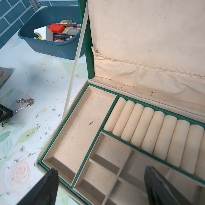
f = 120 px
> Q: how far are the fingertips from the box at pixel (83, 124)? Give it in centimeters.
11.8 centimeters
